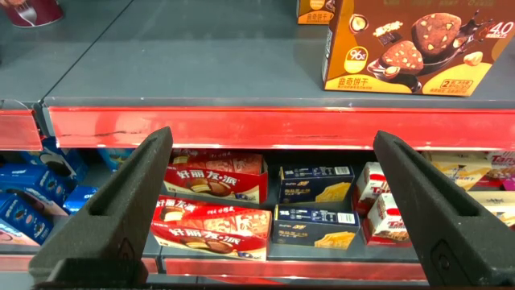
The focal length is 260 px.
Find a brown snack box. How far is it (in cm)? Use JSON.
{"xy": [410, 47], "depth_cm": 22.0}
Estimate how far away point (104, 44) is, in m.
0.334
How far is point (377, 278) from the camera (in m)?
0.569
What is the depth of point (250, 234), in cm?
48.8
